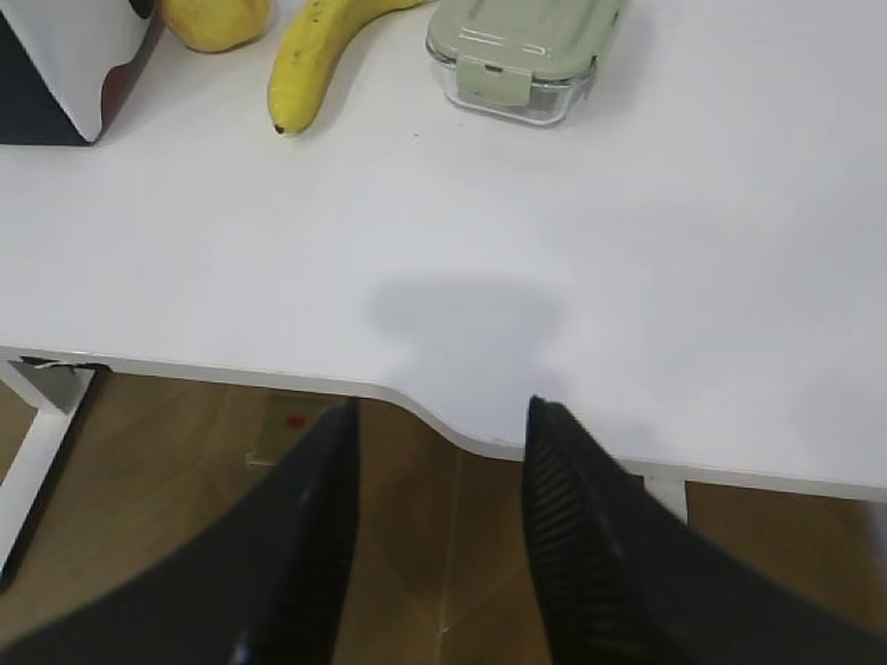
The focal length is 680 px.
[request] How far to go forward till I'm level with the pear at x=211, y=27, in mm? Reply in plain English.
[reply] The along-axis distance from the fingertips to the pear at x=211, y=27 works out to 398 mm.
[request] Should you shift left or right to be lined up with the banana at x=325, y=27? Reply in plain English.
[reply] From the hand's current position, the banana at x=325, y=27 is to the left.
[request] Along the gripper's pointing direction, how far is the fingertip plane from the banana at x=325, y=27, in mm? Reply in plain English.
[reply] The forward distance from the fingertips along the gripper's pointing direction to the banana at x=325, y=27 is 378 mm.
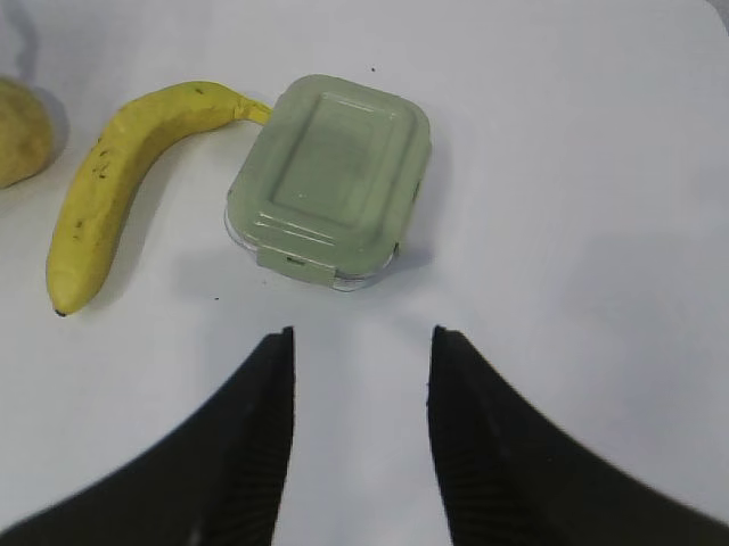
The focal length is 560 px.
[request] How far to go forward till I'm level with the banana at x=173, y=113, in mm? Reply in plain English.
[reply] The along-axis distance from the fingertips to the banana at x=173, y=113 works out to 283 mm.
[request] Should you shift left or right to be lined up with the banana at x=173, y=113? Reply in plain English.
[reply] From the hand's current position, the banana at x=173, y=113 is to the left.
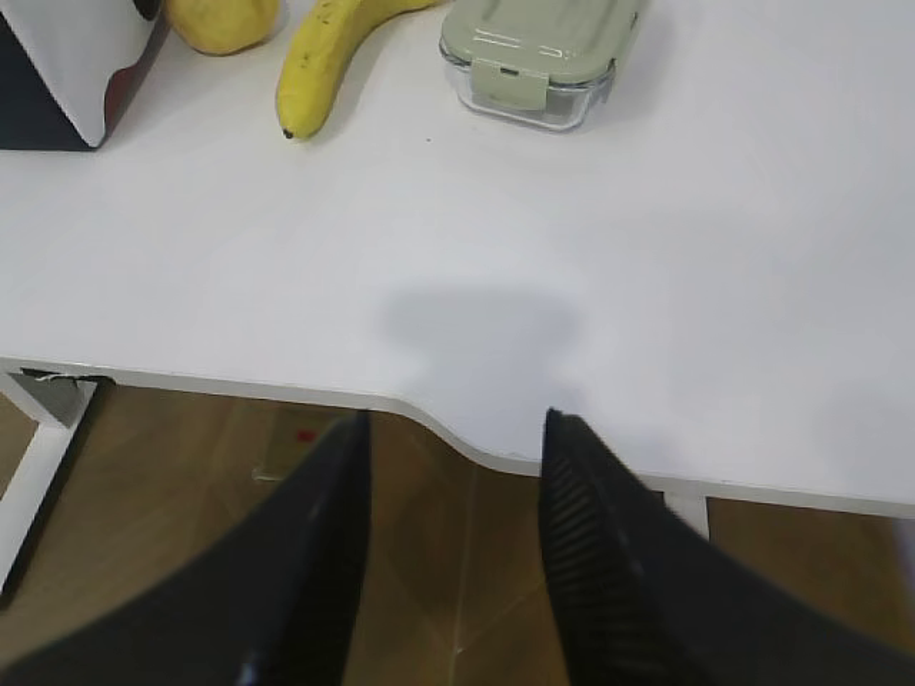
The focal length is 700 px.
[request] How far to go forward till I'm level with the banana at x=335, y=27, in mm? Reply in plain English.
[reply] The along-axis distance from the fingertips to the banana at x=335, y=27 works out to 378 mm.
[request] Should you shift left or right to be lined up with the banana at x=335, y=27? Reply in plain English.
[reply] From the hand's current position, the banana at x=335, y=27 is to the left.
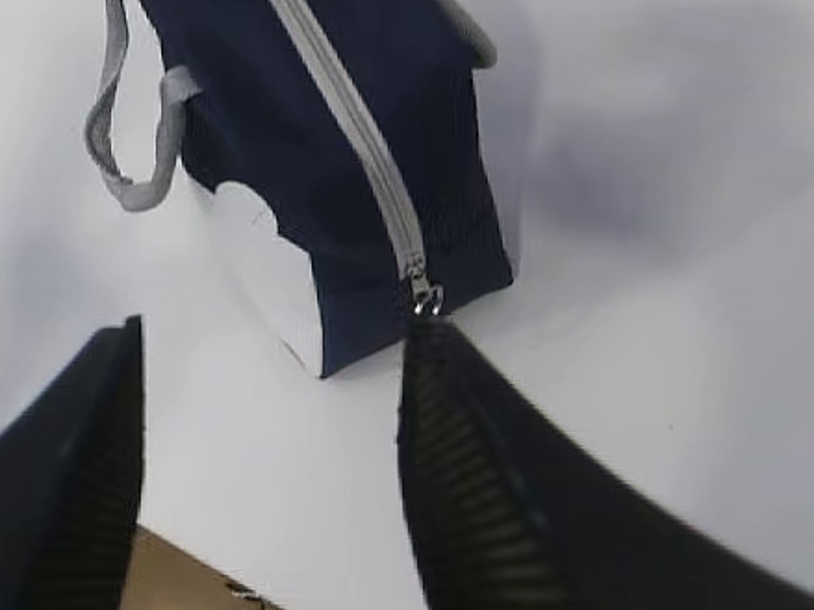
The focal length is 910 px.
[request] How far to go forward till I'm level with the zipper slider at x=427, y=295, in mm? Reply in plain English.
[reply] The along-axis distance from the fingertips to the zipper slider at x=427, y=295 works out to 300 mm.
[request] Should you shift left or right to be lined up with the zipper slider at x=427, y=295? Reply in plain English.
[reply] From the hand's current position, the zipper slider at x=427, y=295 is to the right.
